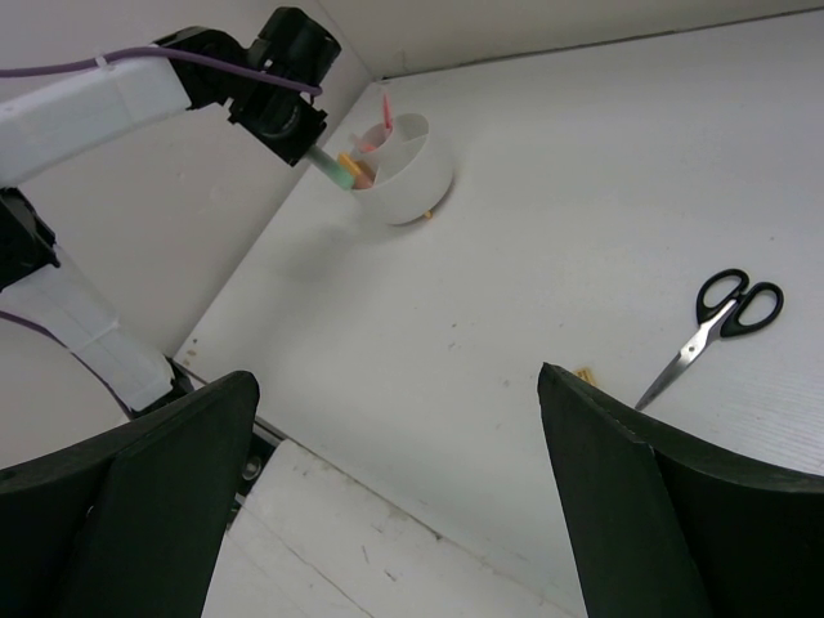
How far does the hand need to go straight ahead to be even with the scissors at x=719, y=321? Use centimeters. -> approximately 19.3 cm
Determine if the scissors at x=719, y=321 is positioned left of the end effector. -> no
